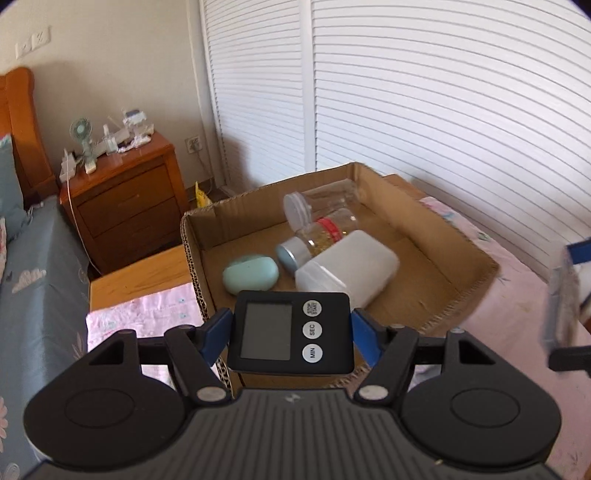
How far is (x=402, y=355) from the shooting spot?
0.252 feet

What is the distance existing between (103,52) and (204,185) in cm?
95.9

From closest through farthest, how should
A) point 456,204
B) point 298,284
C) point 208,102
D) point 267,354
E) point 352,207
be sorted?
point 267,354 < point 298,284 < point 352,207 < point 456,204 < point 208,102

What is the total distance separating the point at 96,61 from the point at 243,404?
4.552 ft

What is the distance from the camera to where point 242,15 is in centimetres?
71.6

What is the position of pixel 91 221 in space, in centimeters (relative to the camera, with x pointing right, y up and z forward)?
(-73.3, 9.7, 80.8)

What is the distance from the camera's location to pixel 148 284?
320mm

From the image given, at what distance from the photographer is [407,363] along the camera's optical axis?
0.239 ft

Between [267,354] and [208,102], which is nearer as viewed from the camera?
[267,354]

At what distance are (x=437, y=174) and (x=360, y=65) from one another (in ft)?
0.969

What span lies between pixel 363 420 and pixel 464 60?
53.9 centimetres

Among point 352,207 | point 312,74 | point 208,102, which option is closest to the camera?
point 352,207

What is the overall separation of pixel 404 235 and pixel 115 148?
112.0 cm

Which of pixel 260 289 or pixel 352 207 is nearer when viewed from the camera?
pixel 260 289

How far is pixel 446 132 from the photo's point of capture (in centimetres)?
43.8

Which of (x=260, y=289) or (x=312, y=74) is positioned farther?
(x=312, y=74)

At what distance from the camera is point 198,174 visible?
144.7 cm

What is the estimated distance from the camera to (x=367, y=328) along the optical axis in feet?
0.397

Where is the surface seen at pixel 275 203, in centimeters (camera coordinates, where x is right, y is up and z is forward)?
(-2.2, 5.7, 35.1)

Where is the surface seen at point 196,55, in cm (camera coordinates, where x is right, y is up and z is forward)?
(-46.7, 93.1, 103.8)

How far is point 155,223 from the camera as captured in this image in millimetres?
1013

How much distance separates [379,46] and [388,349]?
597 mm

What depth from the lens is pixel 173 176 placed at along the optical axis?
961 millimetres
